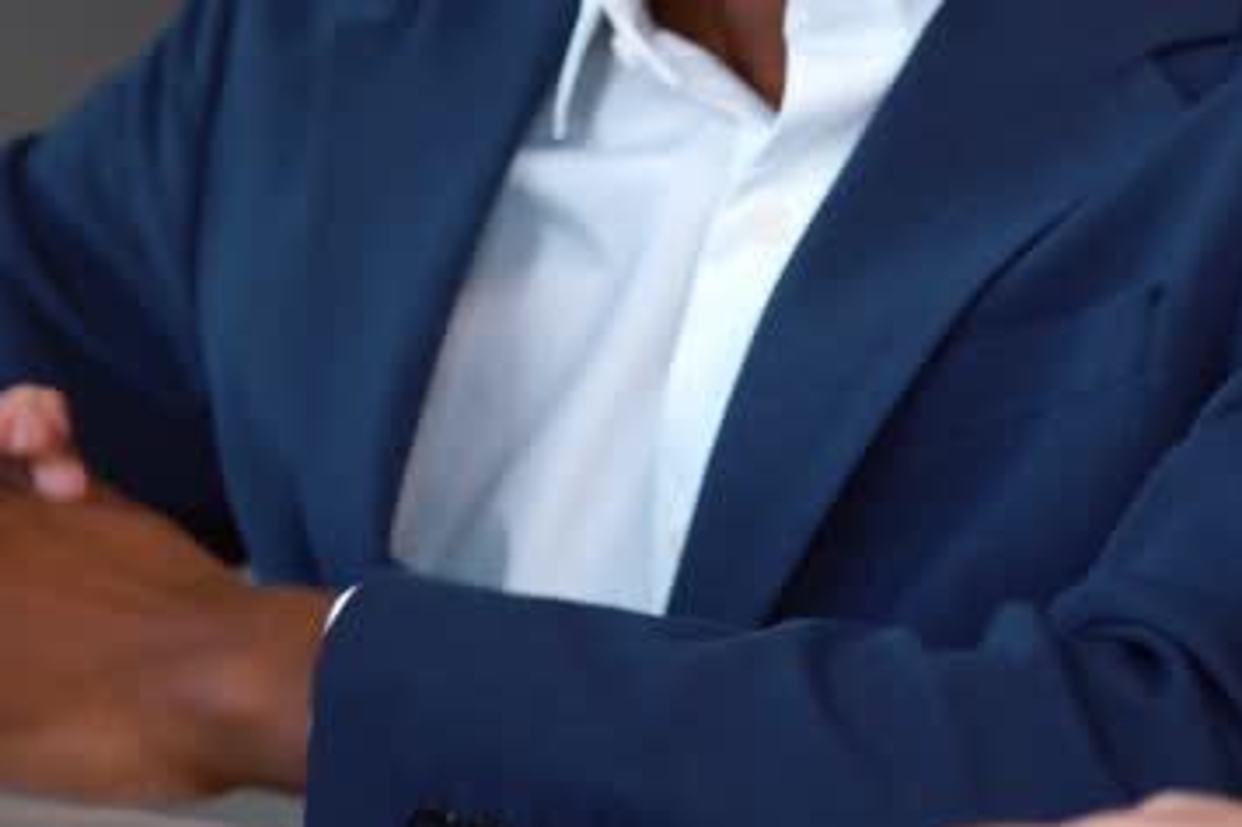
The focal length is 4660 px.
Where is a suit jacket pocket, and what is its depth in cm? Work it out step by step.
Position in the image: (1027, 368)
Edge pixels: (887, 430), (1156, 315)
Apparent size = sqrt((1156 - 887)^2 + (430 - 315)^2) = 293 px
True size: about 10.5 cm
Distance from the camera = focal length * true size / apparent size = 4660 * 10.5 / 293 = 167.0 cm
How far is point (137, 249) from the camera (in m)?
2.044
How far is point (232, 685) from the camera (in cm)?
148.2
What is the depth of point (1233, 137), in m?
1.645
